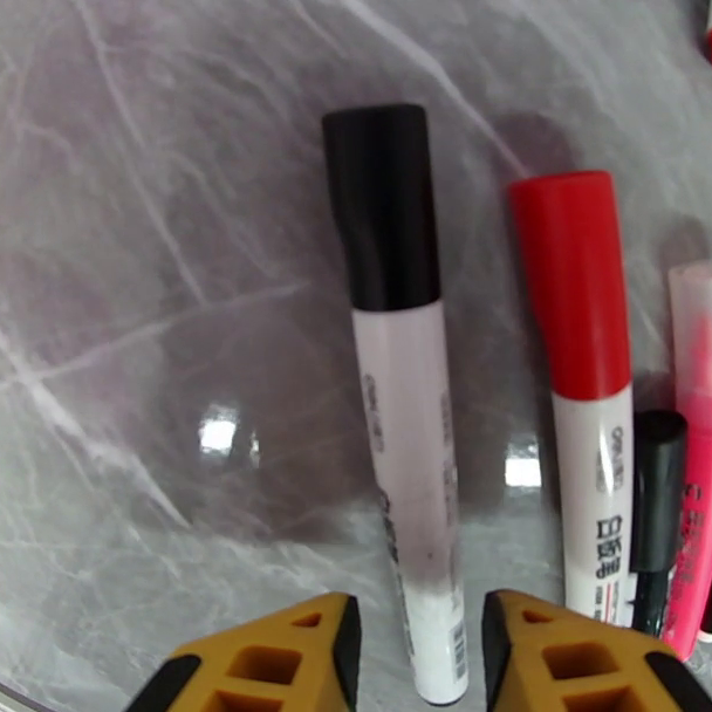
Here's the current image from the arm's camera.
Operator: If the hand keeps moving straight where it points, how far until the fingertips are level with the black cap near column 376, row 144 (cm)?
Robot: 1.5
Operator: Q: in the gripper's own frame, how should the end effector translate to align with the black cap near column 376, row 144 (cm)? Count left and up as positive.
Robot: 1.0, 8.3
